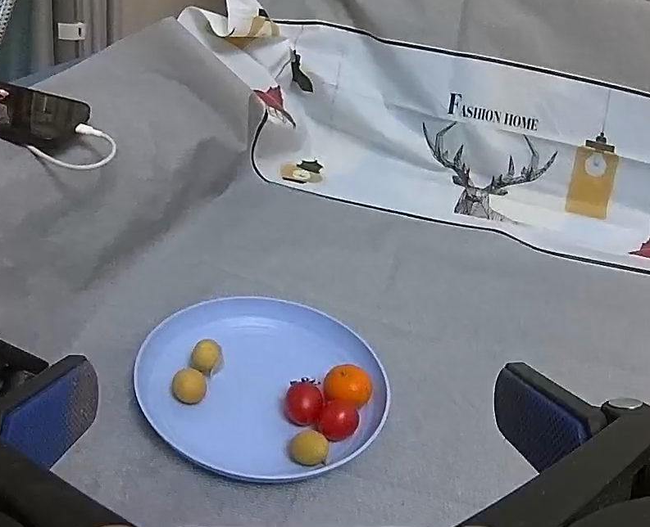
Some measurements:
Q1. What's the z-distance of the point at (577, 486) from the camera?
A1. About 70 millimeters.

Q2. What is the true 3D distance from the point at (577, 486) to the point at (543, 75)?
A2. About 773 millimeters.

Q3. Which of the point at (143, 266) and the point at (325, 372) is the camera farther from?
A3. The point at (143, 266).

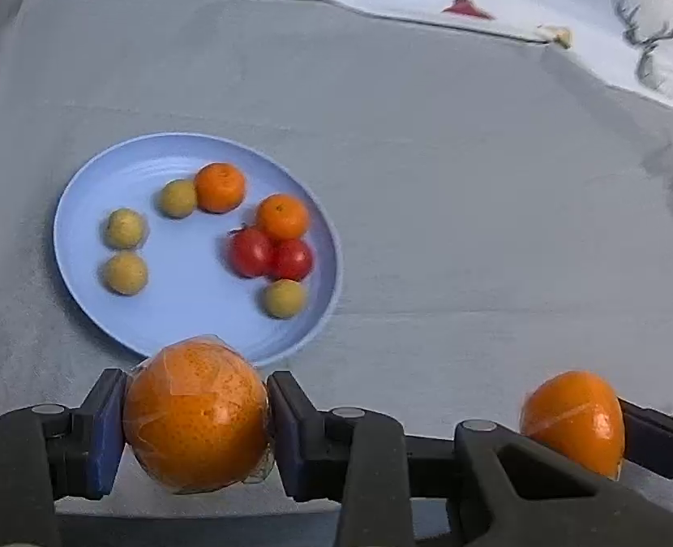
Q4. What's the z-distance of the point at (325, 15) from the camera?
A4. About 637 millimeters.

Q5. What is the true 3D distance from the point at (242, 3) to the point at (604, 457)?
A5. About 591 millimeters.

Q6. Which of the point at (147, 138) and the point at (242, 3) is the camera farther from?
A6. The point at (242, 3).

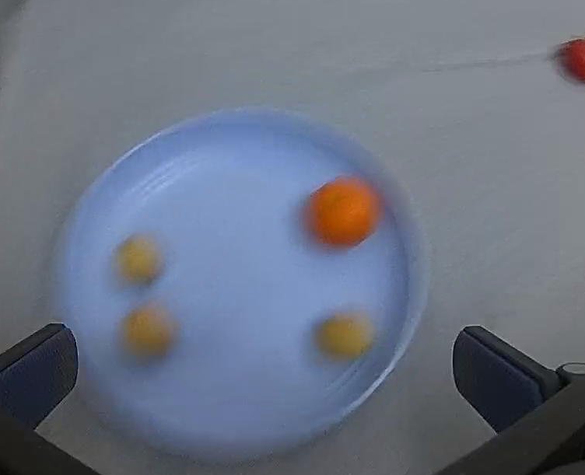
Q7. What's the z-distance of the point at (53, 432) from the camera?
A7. About 283 millimeters.

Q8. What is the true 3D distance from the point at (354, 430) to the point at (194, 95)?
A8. About 242 millimeters.

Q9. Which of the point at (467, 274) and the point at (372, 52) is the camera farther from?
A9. The point at (372, 52).

